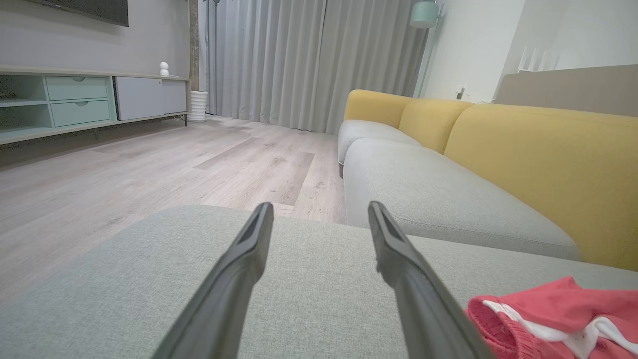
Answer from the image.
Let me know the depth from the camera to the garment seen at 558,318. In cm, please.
Close to 21.3 cm.
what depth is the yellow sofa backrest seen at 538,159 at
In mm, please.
I'd estimate 839 mm.
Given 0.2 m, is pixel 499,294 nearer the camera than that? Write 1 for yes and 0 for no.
0
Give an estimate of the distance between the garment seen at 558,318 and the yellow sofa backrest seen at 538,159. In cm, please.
86.8 cm or so.
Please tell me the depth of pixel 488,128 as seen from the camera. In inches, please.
Its depth is about 45.5 in.
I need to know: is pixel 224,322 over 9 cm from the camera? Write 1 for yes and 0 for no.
0
